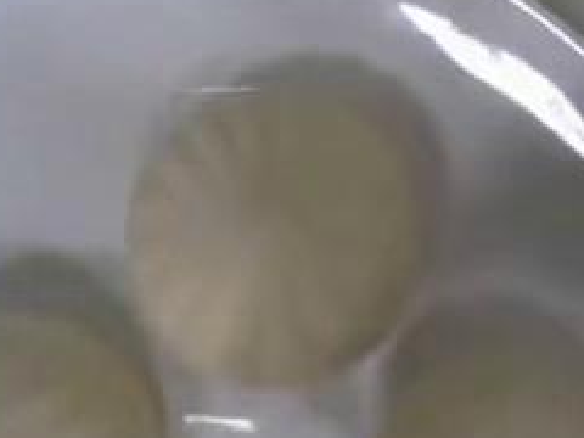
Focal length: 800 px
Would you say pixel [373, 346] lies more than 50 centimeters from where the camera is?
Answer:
No
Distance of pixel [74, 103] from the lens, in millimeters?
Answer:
About 245 millimeters
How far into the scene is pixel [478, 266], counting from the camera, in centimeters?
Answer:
About 25.1 centimeters
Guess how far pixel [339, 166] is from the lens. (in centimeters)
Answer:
About 22.4 centimeters
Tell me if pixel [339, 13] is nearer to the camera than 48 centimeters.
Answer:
Yes
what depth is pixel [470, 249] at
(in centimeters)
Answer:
About 25.2 centimeters
